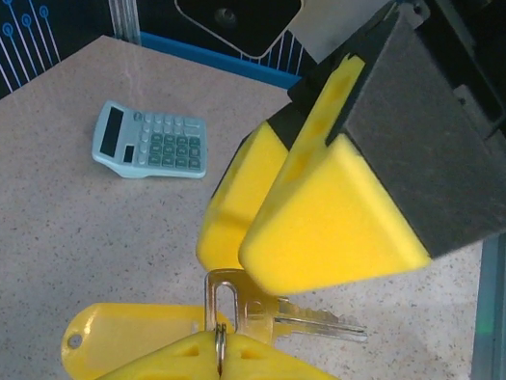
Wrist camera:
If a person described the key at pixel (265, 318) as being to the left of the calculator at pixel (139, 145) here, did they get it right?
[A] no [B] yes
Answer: A
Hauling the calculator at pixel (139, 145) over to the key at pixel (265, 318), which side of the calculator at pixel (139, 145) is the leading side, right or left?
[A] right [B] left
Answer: A
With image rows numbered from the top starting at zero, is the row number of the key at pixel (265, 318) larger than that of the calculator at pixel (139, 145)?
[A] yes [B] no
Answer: A
